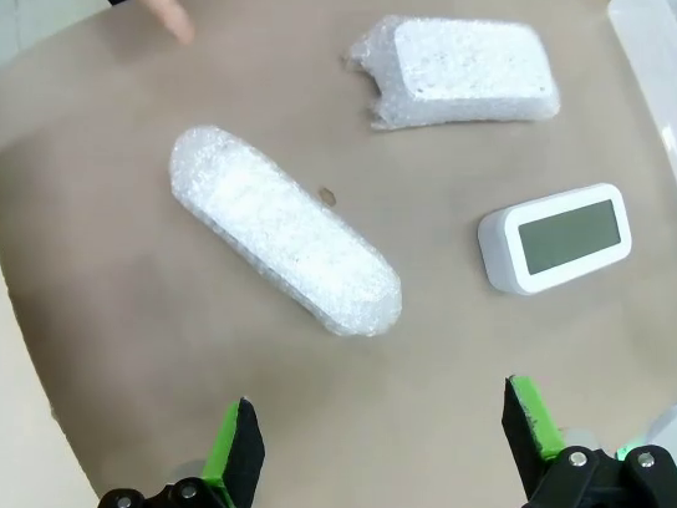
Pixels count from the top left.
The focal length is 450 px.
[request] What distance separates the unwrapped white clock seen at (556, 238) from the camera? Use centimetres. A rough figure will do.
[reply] 33 centimetres
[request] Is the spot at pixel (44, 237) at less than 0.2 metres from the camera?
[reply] no
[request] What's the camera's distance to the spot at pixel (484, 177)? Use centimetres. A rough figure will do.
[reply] 38 centimetres
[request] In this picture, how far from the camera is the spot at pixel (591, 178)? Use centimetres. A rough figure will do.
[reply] 40 centimetres
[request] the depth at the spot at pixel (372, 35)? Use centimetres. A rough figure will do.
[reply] 33 centimetres
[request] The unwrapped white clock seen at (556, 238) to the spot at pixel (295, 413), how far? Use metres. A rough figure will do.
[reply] 0.25 metres
